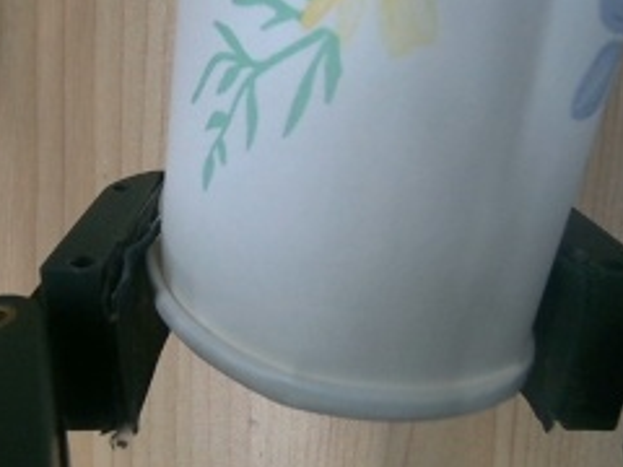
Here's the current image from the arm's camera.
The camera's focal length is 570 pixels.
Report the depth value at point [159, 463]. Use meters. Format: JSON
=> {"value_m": 0.173}
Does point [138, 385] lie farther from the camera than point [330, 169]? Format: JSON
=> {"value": true}
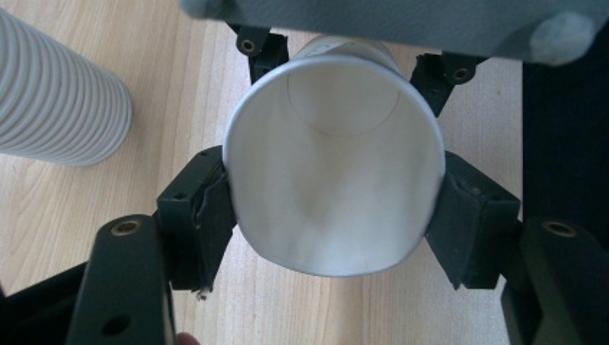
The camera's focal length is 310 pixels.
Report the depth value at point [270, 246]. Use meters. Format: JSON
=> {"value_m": 0.099}
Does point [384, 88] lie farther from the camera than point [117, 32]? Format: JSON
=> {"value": false}
